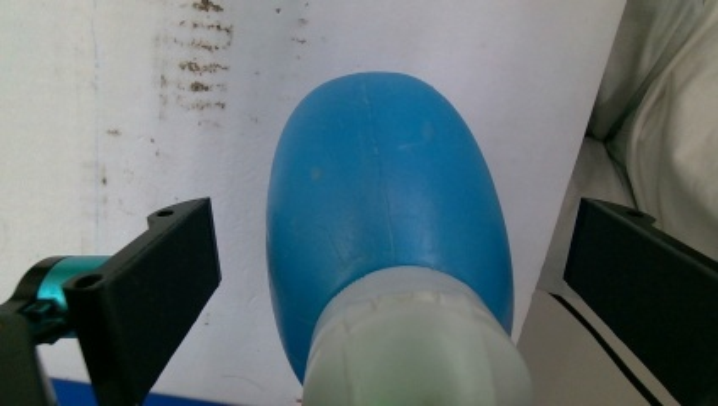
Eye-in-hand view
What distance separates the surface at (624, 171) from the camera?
37.7 cm

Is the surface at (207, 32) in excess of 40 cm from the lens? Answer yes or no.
no

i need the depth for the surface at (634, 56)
33.3 cm

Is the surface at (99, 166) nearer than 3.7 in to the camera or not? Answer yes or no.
no

